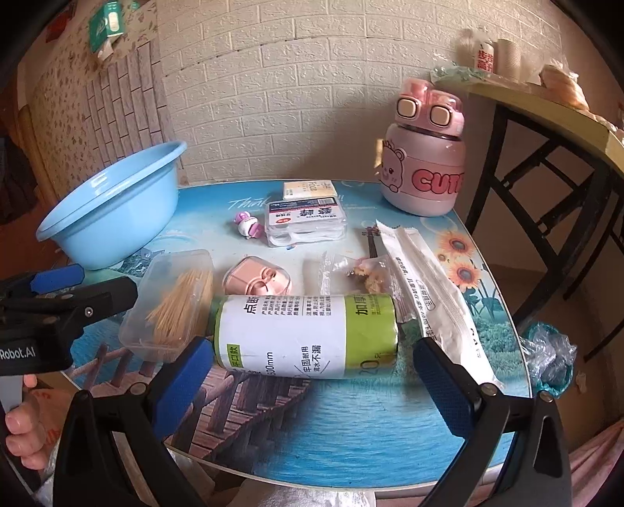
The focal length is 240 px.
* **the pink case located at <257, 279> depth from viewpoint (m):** 0.162
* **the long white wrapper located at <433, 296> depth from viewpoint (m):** 0.161
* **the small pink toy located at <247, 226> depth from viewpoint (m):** 0.233
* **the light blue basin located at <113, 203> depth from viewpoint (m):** 0.167
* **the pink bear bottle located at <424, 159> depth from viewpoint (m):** 0.212
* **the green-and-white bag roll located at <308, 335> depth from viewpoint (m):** 0.109
